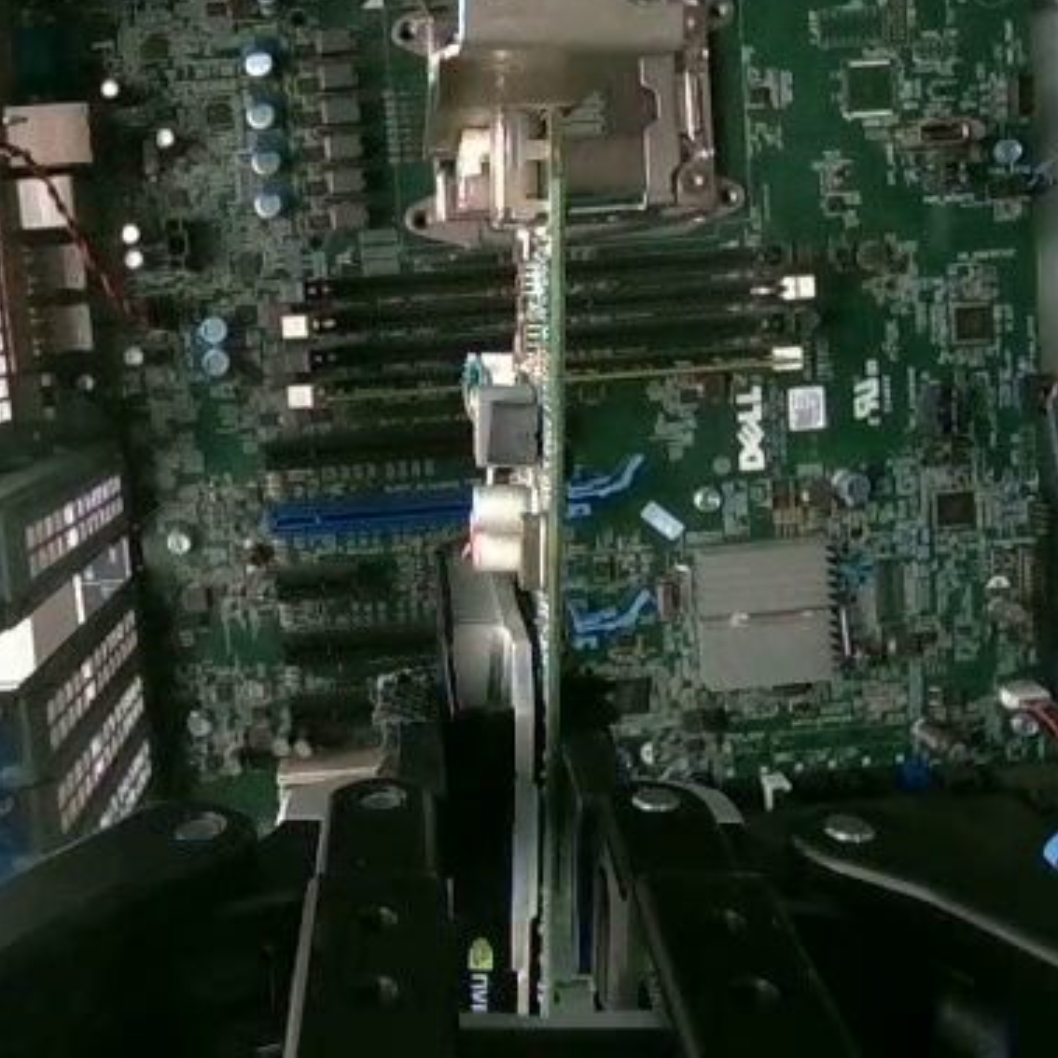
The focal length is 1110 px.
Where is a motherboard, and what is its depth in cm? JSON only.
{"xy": [793, 589], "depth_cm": 33.9}
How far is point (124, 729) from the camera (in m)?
0.313
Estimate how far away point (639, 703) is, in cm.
34.9
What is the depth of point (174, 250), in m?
0.329
